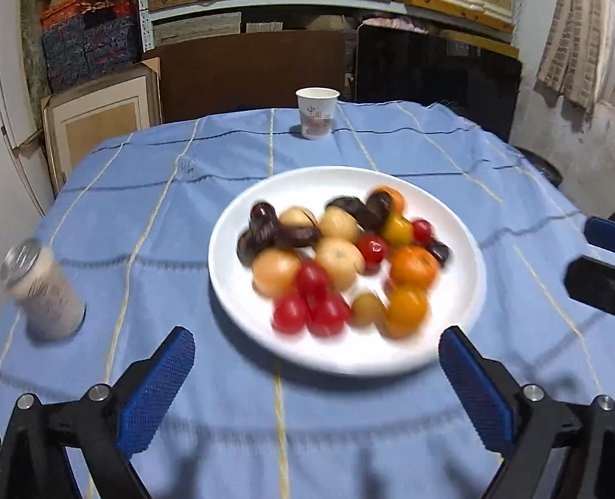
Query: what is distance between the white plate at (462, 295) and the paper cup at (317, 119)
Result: Straight line: 37.6 cm.
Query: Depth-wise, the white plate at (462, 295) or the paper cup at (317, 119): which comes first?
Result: The white plate is nearer the lens.
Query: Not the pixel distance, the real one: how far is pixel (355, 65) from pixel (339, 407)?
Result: Just about 133.6 cm.
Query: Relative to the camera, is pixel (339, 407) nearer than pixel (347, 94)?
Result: yes
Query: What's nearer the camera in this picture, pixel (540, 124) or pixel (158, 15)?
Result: Pixel (158, 15) is nearer the lens.
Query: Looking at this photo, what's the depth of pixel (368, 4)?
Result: I'd estimate 100.0 cm.
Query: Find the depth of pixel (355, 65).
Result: 114.0 cm.
